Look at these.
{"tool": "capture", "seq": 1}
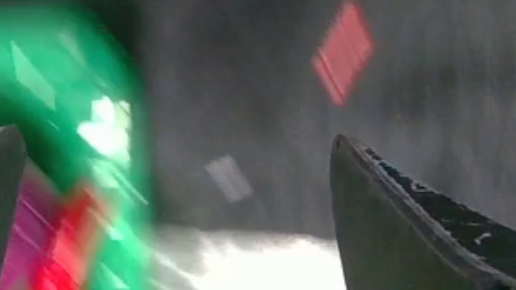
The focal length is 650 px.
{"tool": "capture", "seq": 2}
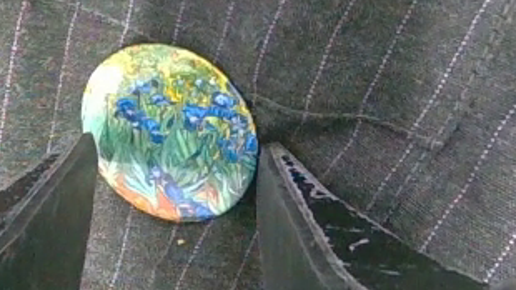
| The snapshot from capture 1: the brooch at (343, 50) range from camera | 264 mm |
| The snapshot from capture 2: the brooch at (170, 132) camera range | 137 mm |
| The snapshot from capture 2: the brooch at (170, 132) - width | 42 mm |
